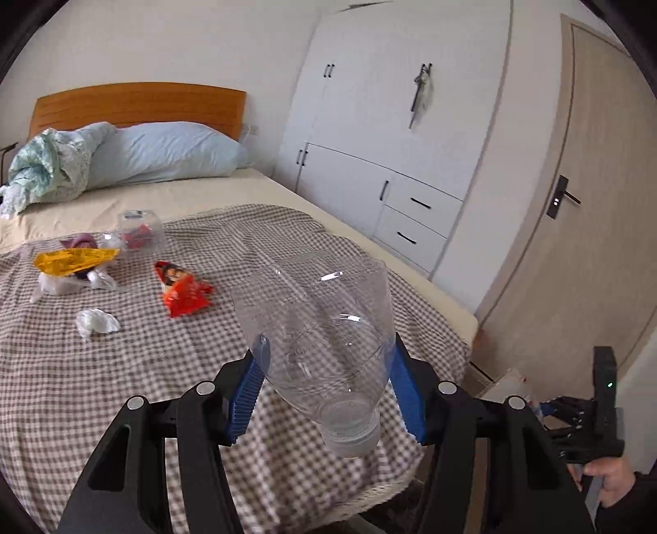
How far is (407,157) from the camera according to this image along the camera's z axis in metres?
1.191

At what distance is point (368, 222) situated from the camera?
147.5cm

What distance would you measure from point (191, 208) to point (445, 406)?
0.933 metres

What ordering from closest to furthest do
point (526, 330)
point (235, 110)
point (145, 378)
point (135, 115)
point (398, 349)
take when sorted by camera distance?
point (398, 349) → point (145, 378) → point (526, 330) → point (135, 115) → point (235, 110)

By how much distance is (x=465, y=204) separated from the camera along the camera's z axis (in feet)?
3.365

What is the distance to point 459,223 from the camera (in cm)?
106.9

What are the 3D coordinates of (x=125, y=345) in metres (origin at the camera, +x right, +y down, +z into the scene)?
(-0.311, 0.108, 0.293)

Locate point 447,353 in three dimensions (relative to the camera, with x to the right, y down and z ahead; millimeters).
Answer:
(258, 161, 470)

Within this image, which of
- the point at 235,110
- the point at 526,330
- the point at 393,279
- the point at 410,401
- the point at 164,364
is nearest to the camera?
the point at 410,401

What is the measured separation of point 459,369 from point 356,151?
139.5cm

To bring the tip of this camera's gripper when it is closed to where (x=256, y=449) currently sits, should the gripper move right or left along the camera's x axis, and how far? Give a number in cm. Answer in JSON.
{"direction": "left", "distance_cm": 8.0}

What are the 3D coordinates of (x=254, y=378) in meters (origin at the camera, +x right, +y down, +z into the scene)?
(-0.029, 0.042, 0.095)

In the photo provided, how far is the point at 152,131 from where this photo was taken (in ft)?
2.944

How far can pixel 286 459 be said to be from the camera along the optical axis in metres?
0.238

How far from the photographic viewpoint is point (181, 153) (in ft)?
3.182

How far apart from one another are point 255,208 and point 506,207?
1.038 metres

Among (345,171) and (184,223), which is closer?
(184,223)

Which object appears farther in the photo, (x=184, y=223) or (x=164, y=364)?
(x=184, y=223)

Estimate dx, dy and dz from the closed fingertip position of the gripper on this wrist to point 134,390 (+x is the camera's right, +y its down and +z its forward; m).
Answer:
(-0.250, 0.116, 0.107)

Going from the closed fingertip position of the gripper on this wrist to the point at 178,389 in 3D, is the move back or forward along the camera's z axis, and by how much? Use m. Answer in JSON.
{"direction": "forward", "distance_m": 0.141}

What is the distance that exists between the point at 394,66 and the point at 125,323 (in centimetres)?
169.8

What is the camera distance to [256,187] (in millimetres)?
1158

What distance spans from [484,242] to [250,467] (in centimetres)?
118.2

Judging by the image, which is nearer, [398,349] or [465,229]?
[398,349]

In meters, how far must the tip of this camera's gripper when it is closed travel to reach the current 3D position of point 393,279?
0.572

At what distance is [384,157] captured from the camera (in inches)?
51.06

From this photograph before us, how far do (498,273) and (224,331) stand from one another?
3.653 feet
